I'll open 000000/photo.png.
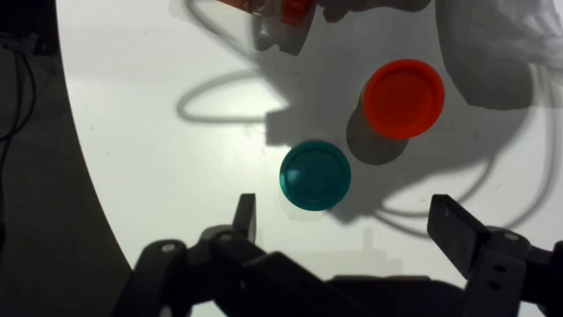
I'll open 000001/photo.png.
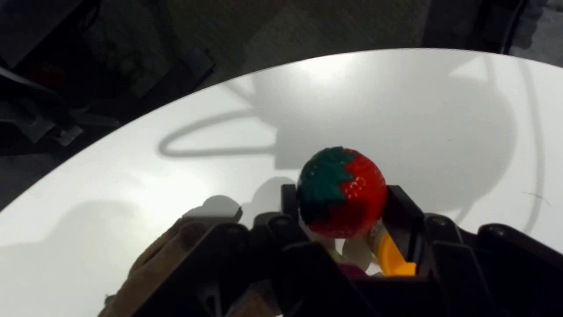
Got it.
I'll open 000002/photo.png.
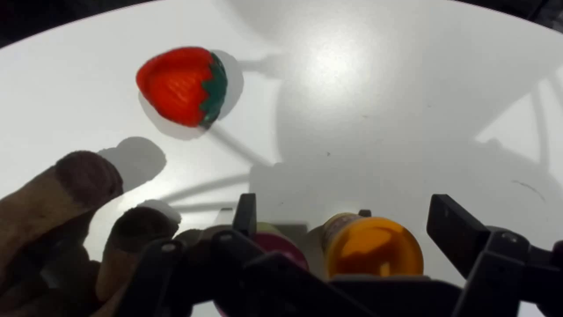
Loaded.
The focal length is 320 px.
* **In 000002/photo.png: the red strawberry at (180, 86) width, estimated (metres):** 0.048
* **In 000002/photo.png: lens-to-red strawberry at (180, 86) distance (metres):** 0.174
